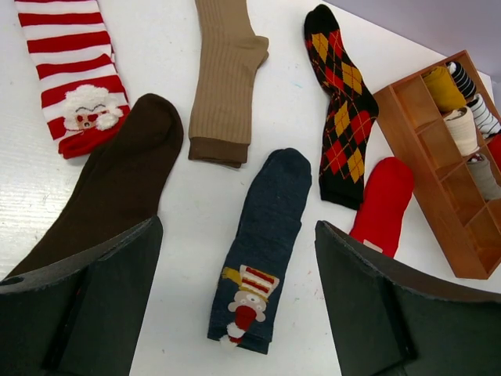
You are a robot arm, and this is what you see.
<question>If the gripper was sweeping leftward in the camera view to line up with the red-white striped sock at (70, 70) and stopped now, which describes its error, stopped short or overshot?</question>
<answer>Stopped short</answer>
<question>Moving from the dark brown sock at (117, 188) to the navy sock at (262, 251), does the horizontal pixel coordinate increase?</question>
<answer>Yes</answer>
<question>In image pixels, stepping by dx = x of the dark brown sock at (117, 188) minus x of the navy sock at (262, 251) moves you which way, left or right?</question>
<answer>Left</answer>
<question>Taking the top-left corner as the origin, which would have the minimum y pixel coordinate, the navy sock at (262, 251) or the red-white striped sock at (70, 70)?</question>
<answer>The red-white striped sock</answer>
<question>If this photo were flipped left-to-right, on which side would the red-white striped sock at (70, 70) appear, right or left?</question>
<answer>Right</answer>
